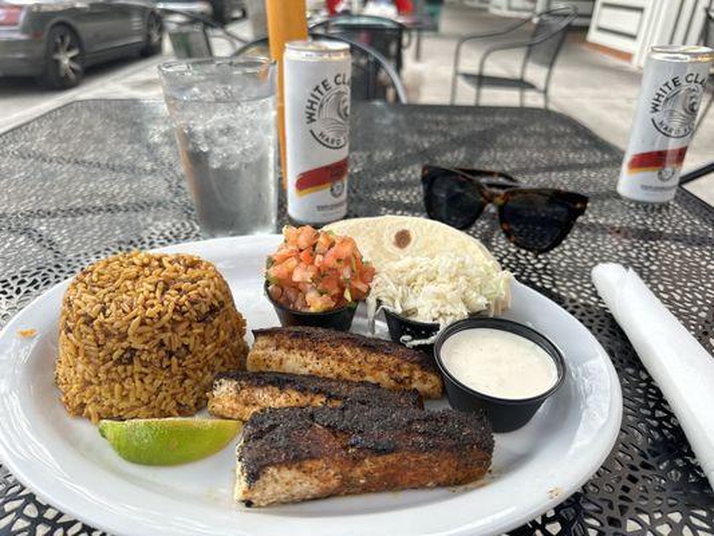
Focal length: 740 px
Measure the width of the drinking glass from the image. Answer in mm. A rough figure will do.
78mm

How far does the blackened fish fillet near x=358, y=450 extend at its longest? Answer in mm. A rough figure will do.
140mm

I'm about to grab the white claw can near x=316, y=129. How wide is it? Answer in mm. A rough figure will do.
50mm

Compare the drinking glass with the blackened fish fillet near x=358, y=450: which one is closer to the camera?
The blackened fish fillet

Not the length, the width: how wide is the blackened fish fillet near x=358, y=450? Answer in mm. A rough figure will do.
47mm

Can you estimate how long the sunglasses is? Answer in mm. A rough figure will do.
132mm

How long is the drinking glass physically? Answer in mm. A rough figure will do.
141mm

